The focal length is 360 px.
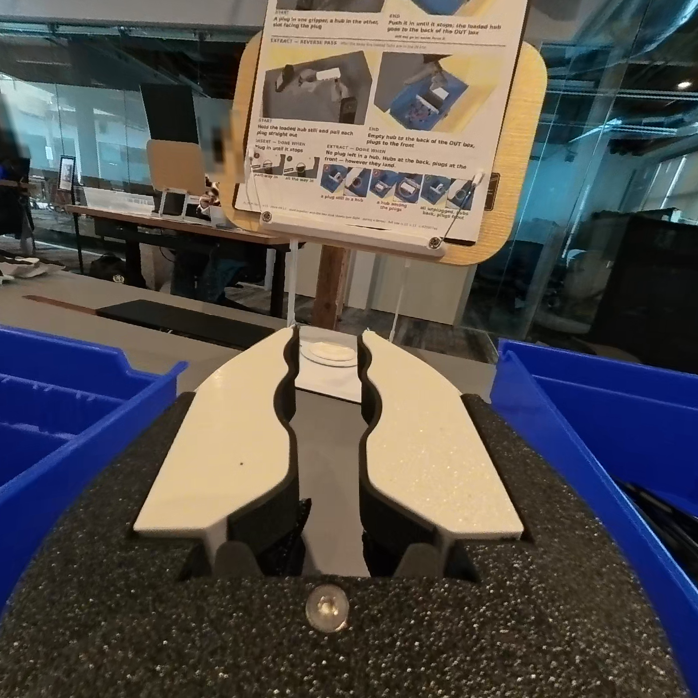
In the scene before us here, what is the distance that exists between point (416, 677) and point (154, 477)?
55mm

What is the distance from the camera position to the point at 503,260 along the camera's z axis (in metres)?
3.724

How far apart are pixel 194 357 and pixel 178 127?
1.820m

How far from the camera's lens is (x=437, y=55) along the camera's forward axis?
403 millimetres

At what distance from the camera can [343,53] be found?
415 millimetres

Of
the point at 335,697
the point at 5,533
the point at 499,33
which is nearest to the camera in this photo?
the point at 335,697

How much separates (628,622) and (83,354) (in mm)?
206

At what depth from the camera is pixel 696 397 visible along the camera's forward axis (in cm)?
29.3

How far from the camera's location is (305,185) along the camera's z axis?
0.421 m

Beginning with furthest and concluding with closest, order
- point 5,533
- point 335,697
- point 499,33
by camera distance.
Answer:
point 499,33 > point 5,533 > point 335,697

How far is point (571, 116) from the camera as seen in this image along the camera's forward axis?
340.0cm

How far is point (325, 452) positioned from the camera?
28.7 cm

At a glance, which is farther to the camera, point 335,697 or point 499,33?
point 499,33

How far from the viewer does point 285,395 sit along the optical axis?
0.095 m

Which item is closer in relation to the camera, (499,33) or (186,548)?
(186,548)

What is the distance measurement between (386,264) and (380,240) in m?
3.568

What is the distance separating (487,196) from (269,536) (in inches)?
16.48

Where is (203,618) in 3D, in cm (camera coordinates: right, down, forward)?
(-1.9, 3.6, 4.5)

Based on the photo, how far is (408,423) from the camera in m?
0.085

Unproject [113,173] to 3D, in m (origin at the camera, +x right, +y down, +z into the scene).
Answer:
(-2.858, -2.088, 4.217)

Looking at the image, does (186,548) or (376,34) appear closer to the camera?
(186,548)

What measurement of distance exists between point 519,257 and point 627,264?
297.2 centimetres

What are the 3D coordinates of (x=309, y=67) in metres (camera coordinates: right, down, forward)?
(-0.048, -0.319, 0.419)
